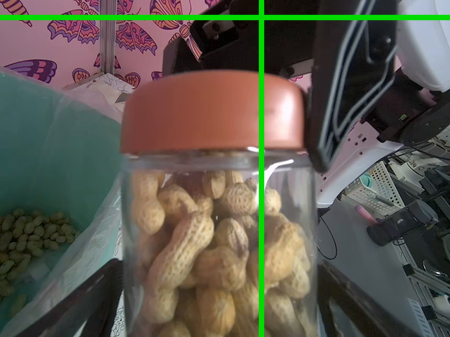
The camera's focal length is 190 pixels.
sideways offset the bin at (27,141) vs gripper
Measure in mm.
Left by 243 millimetres
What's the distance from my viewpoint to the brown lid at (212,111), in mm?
60 millimetres
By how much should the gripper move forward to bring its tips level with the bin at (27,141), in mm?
167 millimetres
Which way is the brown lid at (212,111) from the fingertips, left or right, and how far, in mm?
Left by 2 millimetres
